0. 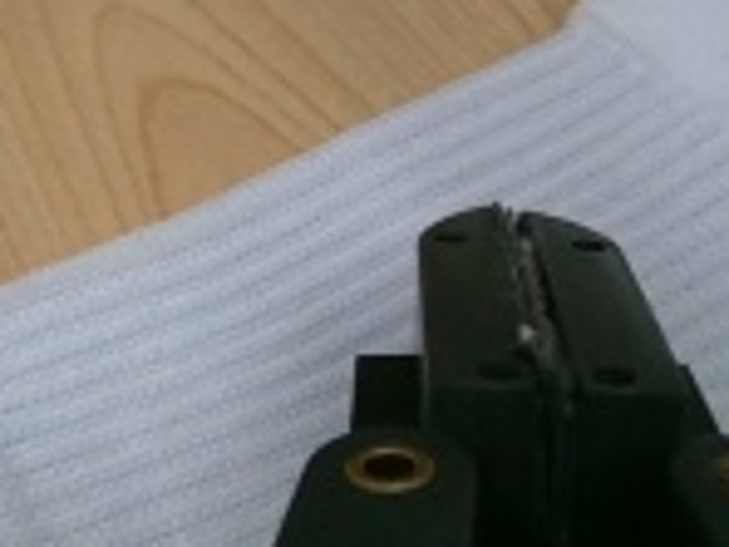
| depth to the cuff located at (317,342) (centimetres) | 10.2 |
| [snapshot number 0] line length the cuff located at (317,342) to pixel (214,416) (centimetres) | 1.2 |
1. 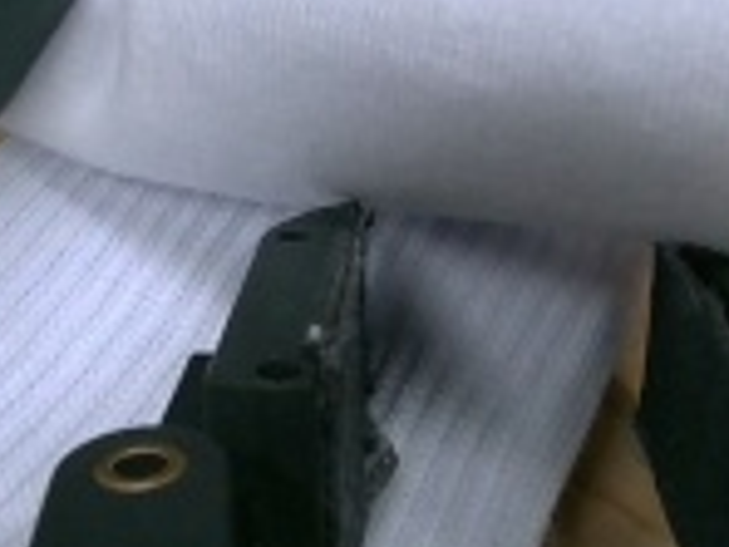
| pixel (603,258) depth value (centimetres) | 9.9 |
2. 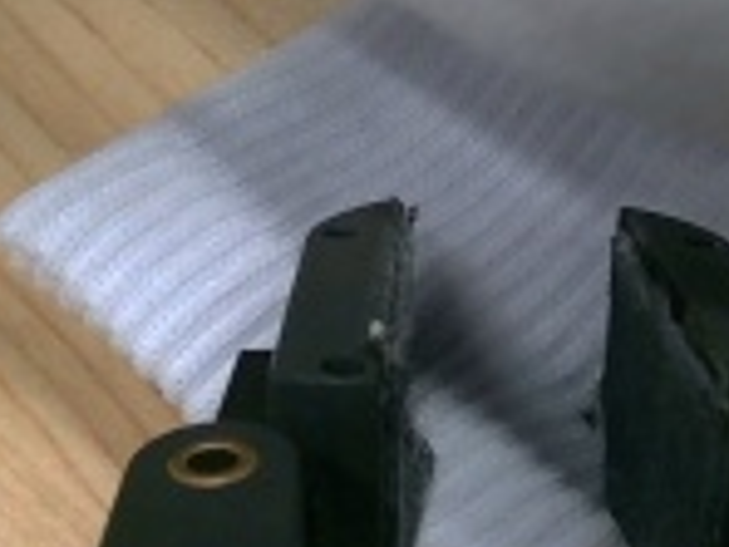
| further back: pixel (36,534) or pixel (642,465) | pixel (36,534) |
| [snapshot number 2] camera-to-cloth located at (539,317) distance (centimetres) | 10.2 |
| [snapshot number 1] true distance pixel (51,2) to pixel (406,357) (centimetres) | 4.4 |
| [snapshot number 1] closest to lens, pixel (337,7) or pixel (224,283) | pixel (337,7) |
